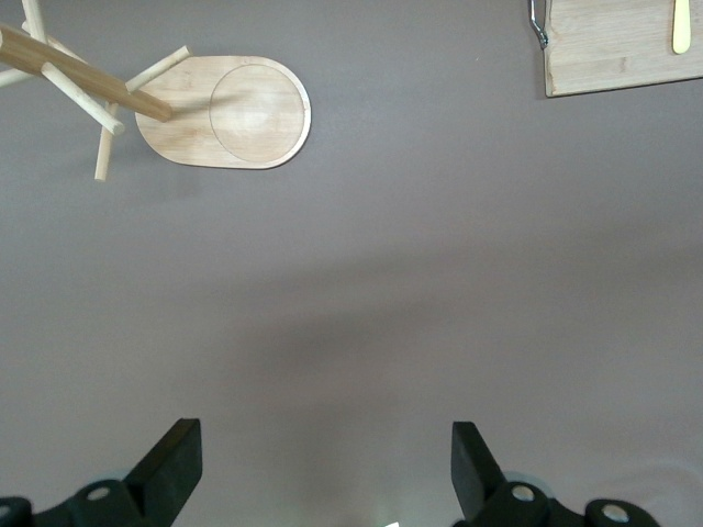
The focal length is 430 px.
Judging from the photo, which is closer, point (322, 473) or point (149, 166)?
point (149, 166)

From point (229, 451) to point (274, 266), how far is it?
29.5 cm

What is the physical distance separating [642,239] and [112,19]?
2.485 feet

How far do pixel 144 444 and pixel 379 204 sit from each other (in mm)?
490

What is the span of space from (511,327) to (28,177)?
0.682 metres

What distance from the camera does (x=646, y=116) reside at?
572 mm

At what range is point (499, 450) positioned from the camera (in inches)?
26.25

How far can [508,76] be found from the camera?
1.804 ft

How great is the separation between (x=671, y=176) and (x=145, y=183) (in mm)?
717

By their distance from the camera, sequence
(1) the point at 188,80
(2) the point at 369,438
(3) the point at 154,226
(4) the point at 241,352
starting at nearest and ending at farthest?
(1) the point at 188,80 → (3) the point at 154,226 → (4) the point at 241,352 → (2) the point at 369,438

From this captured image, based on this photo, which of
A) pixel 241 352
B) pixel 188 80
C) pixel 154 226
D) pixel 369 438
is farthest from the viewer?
pixel 369 438

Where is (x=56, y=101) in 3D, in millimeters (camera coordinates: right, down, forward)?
(-368, -206, 520)

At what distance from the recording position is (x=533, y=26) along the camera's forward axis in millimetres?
539

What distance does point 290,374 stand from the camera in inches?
24.27

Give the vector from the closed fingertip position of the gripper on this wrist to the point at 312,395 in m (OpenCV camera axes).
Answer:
(-0.052, 0.125, 0.461)

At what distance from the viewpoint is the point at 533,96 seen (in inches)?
21.94

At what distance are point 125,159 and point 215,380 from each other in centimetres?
32.2

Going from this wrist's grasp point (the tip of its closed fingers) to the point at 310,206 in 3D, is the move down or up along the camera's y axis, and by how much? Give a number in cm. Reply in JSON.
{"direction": "up", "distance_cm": 14.4}

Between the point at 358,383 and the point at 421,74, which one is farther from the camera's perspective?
the point at 358,383

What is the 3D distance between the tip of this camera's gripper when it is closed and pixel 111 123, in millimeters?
247

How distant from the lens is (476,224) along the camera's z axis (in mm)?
588

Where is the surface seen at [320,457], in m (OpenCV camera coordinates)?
(-0.053, 0.289, 0.648)

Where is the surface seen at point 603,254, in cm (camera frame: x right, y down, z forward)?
(35.9, -2.0, 61.0)

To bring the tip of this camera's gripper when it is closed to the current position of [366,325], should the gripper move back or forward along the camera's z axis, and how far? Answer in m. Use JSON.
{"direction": "forward", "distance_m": 0.444}

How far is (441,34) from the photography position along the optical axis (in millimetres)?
534

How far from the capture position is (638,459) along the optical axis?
2.260 ft

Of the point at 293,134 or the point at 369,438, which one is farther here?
the point at 369,438
